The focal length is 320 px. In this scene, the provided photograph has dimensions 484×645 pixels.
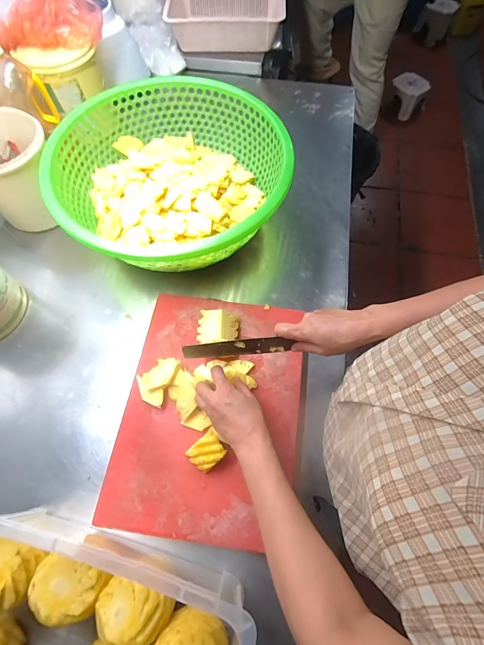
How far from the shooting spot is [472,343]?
229 mm

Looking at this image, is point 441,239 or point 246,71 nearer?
point 246,71

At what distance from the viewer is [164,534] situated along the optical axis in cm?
48.0

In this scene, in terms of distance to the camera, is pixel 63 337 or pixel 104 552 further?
pixel 63 337

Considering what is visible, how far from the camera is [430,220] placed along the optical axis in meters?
1.710

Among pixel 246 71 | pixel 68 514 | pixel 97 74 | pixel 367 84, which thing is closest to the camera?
pixel 68 514

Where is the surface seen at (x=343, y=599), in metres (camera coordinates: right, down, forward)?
(0.096, 0.261, 0.301)

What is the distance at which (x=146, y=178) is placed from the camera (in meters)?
0.684

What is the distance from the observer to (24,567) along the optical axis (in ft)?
1.290

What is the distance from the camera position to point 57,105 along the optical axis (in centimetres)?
72.6

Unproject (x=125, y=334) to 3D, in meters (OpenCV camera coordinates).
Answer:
(-0.229, 0.024, 0.631)

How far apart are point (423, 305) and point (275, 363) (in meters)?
0.267

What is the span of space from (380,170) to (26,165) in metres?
1.828

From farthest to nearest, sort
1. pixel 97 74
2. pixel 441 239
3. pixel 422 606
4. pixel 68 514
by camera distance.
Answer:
pixel 441 239, pixel 97 74, pixel 68 514, pixel 422 606

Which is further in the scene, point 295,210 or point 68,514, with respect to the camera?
point 295,210

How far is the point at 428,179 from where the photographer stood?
5.787 feet

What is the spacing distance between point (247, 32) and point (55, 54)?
0.519 meters

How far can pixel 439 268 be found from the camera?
5.345ft

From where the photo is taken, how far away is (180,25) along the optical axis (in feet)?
2.804

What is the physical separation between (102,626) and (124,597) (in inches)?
1.25

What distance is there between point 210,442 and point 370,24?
178.4 cm

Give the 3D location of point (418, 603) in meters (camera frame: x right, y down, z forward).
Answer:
(0.101, 0.161, 0.182)

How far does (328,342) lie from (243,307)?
225 millimetres
